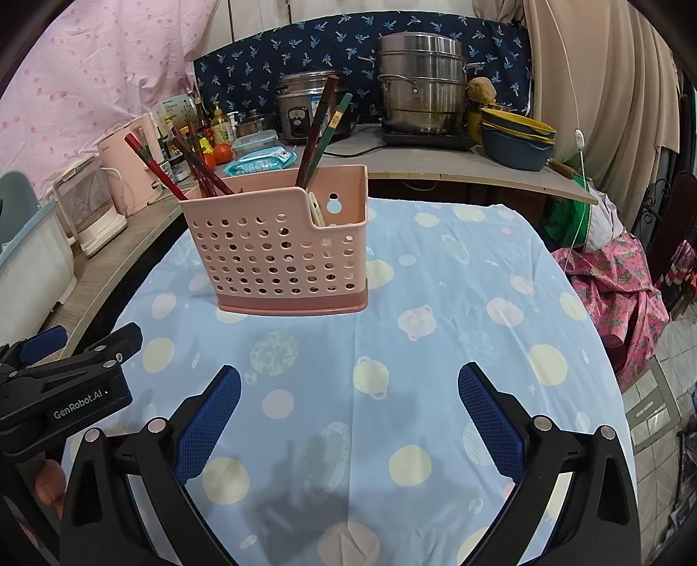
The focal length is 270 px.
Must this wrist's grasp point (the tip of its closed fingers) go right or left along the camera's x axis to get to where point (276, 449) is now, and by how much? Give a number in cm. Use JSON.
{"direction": "left", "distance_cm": 6.3}

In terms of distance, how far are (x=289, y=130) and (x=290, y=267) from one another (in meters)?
0.713

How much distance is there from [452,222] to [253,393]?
39.0 cm

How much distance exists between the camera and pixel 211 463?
0.590ft

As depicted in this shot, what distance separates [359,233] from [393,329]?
10.4 centimetres

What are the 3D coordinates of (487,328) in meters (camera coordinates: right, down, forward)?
(0.149, 0.039, 0.265)

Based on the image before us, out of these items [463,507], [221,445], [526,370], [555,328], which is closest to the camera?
[463,507]

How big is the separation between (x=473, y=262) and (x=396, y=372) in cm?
20.3

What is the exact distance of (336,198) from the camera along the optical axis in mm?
271

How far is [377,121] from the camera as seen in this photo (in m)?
0.993

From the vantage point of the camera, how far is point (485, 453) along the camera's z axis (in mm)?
174

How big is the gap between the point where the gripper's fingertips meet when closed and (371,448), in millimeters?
109

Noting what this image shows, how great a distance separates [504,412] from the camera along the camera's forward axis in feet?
0.222

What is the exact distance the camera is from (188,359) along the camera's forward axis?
0.258 metres

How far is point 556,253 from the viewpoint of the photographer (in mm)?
665

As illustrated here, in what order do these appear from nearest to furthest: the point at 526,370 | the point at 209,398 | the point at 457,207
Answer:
the point at 209,398 → the point at 526,370 → the point at 457,207

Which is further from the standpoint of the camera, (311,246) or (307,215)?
(311,246)

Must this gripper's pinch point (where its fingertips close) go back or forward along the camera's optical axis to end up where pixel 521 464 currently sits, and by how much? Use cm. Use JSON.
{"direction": "back", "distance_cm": 7.7}

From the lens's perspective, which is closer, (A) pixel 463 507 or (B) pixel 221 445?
(A) pixel 463 507

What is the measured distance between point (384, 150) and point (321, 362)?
2.093 ft

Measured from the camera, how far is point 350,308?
0.971 feet

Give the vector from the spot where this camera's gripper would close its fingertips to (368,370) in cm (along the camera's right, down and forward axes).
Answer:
(1.6, 3.6, 11.4)

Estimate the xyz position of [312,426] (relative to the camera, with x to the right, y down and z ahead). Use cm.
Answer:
(-3.2, 11.3, 20.7)

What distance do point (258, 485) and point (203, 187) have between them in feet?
0.979

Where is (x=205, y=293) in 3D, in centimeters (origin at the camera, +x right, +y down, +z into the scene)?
(-19.6, 0.1, 32.8)

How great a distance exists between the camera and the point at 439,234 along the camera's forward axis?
39.8cm

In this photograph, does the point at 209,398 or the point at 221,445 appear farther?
the point at 221,445
